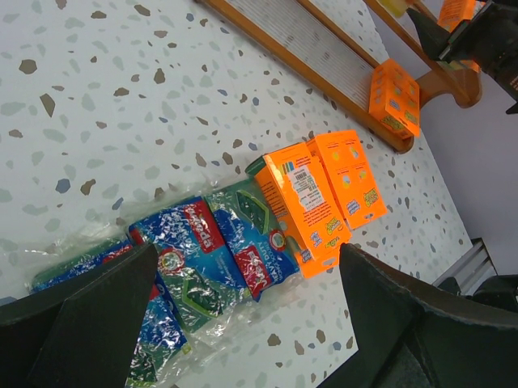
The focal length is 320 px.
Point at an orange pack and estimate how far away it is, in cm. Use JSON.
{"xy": [290, 177], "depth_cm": 36.0}
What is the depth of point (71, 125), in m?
0.334
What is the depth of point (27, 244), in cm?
28.4
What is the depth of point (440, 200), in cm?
71.8
